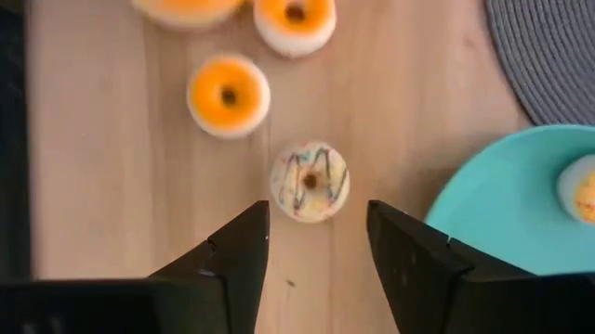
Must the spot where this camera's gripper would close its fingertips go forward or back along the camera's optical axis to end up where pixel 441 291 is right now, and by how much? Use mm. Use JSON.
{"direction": "back", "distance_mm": 43}

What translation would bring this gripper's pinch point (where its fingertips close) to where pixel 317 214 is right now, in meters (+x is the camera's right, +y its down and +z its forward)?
(0.002, 0.011, 0.072)

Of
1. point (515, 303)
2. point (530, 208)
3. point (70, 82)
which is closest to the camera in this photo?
point (515, 303)

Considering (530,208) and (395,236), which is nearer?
(395,236)

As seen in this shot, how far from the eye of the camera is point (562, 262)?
203 millimetres

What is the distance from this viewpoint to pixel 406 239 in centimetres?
8.1

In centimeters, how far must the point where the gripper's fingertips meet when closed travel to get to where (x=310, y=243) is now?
8.6

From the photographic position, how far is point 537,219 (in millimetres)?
201

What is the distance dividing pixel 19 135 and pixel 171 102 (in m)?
0.087

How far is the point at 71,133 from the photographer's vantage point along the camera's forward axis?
0.176m

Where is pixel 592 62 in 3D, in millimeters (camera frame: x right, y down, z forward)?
(206, -71, 208)

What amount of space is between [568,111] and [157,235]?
285mm

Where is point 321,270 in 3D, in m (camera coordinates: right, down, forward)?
(0.016, 0.067, 0.191)

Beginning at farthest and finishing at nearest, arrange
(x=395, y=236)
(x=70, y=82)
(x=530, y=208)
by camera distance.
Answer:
(x=530, y=208) > (x=70, y=82) > (x=395, y=236)

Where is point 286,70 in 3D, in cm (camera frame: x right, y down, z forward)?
(-0.6, -5.9, 18.8)

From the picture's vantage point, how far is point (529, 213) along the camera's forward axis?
0.200 metres

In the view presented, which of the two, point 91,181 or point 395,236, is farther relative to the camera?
point 91,181

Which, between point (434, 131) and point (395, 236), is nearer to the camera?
point (395, 236)

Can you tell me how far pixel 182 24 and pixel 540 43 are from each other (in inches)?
9.23

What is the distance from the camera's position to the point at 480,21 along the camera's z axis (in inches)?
7.89

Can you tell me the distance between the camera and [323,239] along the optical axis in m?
0.191

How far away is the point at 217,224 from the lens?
0.184 metres

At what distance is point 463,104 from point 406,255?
15.8 centimetres

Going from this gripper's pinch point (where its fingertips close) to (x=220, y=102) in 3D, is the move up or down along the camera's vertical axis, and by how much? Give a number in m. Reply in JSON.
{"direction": "up", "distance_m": 0.054}

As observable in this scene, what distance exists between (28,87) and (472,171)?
26.7 centimetres

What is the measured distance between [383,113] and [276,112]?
0.225 ft

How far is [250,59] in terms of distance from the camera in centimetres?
18.5
